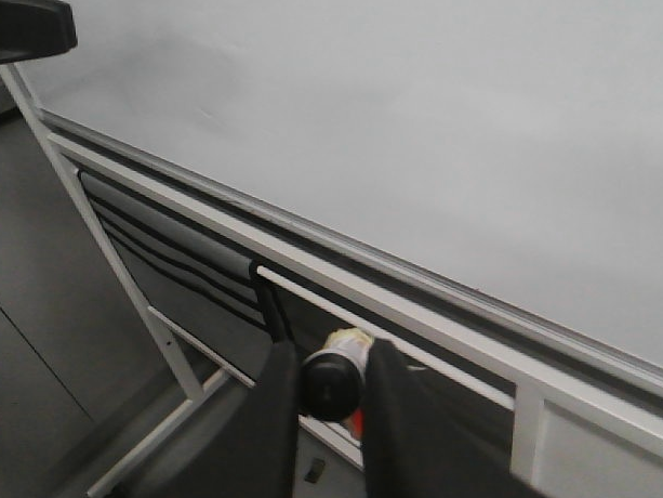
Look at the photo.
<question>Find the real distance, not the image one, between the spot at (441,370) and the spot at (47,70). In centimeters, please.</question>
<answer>56.4 cm</answer>
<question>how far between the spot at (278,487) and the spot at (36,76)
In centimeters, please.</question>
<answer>74.8 cm</answer>
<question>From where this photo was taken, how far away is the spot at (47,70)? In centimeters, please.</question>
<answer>63.3 cm</answer>
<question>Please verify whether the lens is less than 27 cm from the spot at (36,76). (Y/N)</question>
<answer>N</answer>
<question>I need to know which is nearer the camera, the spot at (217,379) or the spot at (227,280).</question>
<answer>the spot at (227,280)</answer>
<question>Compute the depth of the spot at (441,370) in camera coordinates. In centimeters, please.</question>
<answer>44.6 cm</answer>
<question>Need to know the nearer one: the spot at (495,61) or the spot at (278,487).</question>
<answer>the spot at (278,487)</answer>
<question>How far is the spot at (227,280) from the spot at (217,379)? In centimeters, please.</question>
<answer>75.9 cm</answer>
